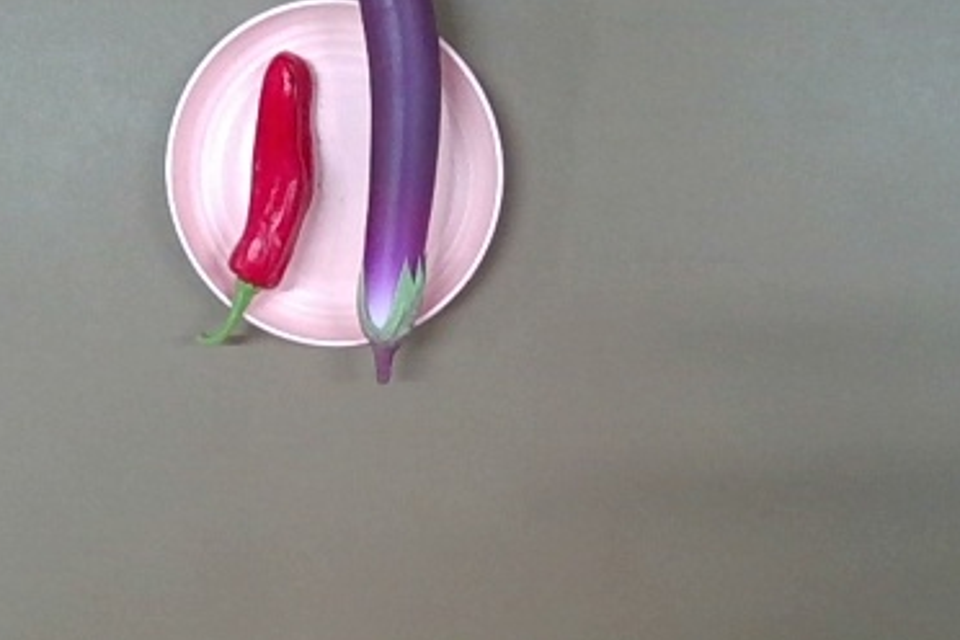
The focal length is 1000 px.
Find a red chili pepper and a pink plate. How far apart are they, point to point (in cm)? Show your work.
Red chili pepper: pixel (285, 143), depth ≈ 56.8 cm
Pink plate: pixel (210, 145), depth ≈ 60.0 cm
Offset in the image plane ≈ 5.0 cm
Depth offset = 60.0 − 56.8 = 3.2 cm
Distance = √(offset in the image plane² + depth offset²) = √(5.0² + 3.2²) = 5.9 cm
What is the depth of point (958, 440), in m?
0.633
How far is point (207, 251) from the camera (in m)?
0.603
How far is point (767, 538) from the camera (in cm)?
65.3
